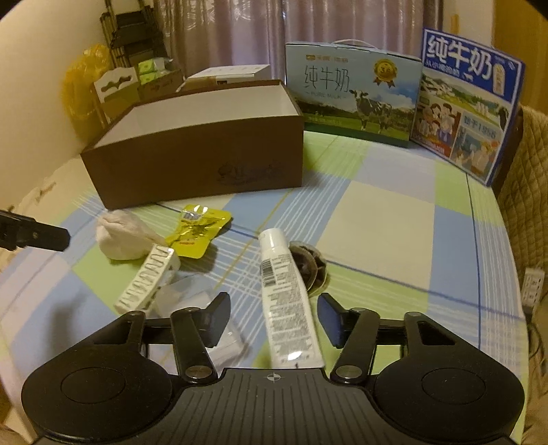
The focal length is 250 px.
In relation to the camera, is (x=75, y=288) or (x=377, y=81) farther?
(x=377, y=81)

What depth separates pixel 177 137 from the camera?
308mm

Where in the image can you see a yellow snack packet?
(197, 229)

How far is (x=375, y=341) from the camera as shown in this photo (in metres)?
0.07

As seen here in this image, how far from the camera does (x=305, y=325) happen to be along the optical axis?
18.1 cm

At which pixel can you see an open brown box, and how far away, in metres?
(192,161), 0.337 metres

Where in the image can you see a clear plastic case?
[229,343]

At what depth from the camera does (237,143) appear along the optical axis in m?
0.33

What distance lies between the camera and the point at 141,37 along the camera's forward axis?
126.0 cm

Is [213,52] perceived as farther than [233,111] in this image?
Yes

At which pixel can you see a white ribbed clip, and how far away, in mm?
(146,279), 227 mm

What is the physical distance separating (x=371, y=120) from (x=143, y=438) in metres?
0.56

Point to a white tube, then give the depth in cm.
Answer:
[286, 294], 21.1 cm

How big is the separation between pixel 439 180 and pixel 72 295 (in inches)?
24.31

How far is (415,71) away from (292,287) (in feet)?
1.50

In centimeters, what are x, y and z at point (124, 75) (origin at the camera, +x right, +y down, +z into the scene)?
(-91.8, -99.0, 114.6)

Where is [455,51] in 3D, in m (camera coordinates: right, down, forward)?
(0.347, -0.353, 0.296)

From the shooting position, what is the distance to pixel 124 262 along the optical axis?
0.975 feet

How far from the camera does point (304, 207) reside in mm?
355

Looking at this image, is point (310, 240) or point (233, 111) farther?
point (233, 111)

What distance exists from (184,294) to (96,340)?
199 millimetres

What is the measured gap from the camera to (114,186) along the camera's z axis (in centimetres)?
34.6
